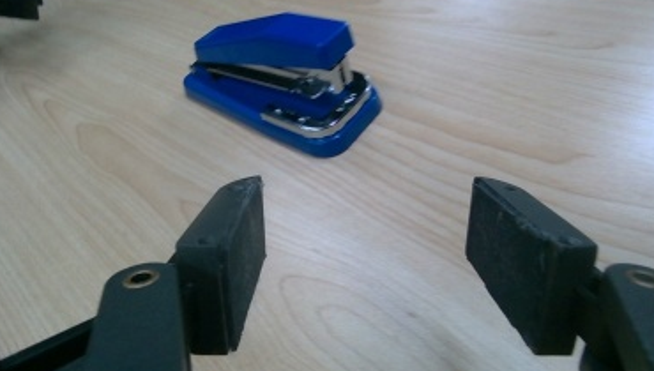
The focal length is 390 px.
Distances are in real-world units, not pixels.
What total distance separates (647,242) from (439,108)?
0.373 feet

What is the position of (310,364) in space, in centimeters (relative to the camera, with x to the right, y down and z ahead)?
(-0.6, 6.5, 13.8)

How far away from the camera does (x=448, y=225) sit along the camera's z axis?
0.542ft

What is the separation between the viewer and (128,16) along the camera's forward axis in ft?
1.26

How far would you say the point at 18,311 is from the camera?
0.18 meters

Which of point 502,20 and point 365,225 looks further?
point 502,20

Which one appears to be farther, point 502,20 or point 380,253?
point 502,20

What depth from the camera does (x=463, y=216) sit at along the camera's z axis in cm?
16.6

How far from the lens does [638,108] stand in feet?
0.62

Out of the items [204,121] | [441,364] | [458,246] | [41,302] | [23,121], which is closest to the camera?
[441,364]

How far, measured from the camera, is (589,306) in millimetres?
67

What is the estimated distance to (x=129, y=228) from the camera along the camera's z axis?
0.20m

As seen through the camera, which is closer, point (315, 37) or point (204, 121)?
point (315, 37)

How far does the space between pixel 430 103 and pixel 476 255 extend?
0.457ft

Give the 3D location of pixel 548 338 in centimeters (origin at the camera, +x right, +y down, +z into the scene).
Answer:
(4.3, 2.9, 7.2)

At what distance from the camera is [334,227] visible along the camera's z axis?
0.18m

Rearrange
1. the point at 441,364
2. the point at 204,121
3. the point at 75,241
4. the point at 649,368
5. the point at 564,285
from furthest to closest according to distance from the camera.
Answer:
the point at 204,121, the point at 75,241, the point at 441,364, the point at 564,285, the point at 649,368

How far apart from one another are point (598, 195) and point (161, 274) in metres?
0.17

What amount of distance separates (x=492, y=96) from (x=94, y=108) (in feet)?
0.89

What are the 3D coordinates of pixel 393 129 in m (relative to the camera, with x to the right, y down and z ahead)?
(0.037, -0.031, 0.211)

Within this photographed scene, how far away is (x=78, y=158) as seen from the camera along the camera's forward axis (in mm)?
247

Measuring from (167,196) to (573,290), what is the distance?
19.3 cm

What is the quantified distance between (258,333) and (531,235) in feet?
0.37
